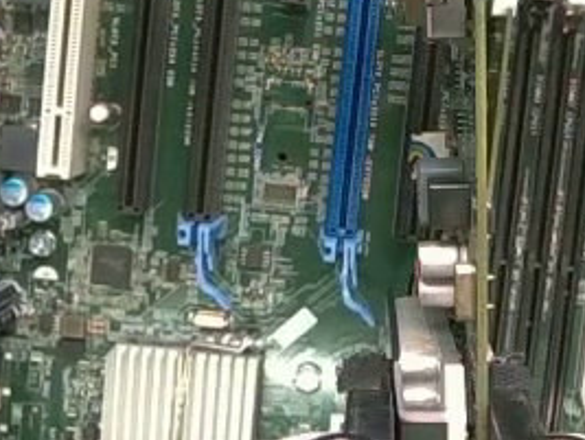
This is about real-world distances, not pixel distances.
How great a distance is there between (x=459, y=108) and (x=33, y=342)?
0.144m

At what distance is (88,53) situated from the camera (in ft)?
0.822

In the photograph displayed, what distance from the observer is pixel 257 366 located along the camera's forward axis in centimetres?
26.4

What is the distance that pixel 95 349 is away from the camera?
0.272m

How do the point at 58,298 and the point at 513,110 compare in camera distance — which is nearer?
the point at 513,110

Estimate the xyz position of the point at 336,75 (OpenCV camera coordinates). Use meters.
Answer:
(0.013, -0.043, 0.251)

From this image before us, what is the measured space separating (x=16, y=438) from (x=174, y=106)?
111 millimetres

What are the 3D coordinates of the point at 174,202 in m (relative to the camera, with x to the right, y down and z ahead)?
(-0.034, -0.006, 0.262)

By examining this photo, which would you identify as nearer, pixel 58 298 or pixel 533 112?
pixel 533 112

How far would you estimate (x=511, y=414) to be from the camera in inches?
5.05

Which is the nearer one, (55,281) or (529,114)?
(529,114)

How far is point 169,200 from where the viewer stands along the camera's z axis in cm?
26.2

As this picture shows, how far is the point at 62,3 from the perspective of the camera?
0.243 m

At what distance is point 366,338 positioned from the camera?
265mm

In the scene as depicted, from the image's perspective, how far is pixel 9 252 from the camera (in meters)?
0.269

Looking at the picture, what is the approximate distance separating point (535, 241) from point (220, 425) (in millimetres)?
107

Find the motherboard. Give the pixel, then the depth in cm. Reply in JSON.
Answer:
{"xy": [255, 198], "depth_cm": 26.0}
